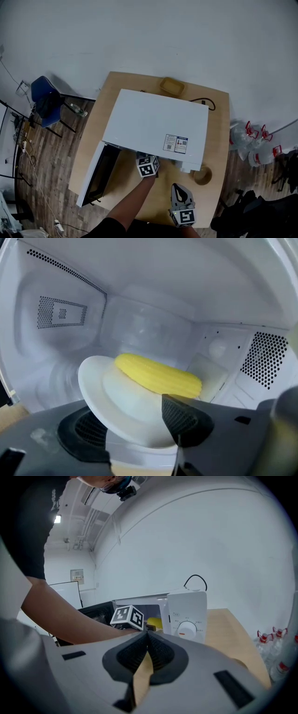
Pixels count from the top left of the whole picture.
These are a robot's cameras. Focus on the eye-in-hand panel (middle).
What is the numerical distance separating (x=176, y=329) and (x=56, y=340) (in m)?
0.315

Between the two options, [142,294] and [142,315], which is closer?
[142,294]

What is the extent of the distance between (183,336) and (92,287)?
296 millimetres

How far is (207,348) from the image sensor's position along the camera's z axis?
0.194 metres

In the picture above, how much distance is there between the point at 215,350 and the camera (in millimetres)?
168

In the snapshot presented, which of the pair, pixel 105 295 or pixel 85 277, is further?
pixel 105 295

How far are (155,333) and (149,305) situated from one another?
8.9 cm

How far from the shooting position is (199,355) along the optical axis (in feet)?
0.704

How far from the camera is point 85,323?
0.600ft

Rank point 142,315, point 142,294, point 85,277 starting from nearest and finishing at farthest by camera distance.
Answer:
point 85,277 < point 142,294 < point 142,315

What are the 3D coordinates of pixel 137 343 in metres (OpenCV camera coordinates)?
(-0.036, -0.045, 0.282)

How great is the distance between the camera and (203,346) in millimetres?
209

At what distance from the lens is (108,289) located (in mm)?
186

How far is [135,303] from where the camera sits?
244 millimetres

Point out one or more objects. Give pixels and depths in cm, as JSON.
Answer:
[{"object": "microwave", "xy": [153, 277], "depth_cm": 12.0}]

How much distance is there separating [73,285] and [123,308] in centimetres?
15.6

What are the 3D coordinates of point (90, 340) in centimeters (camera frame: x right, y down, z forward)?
(-16.9, -4.7, 22.5)

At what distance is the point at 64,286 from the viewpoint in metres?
0.087
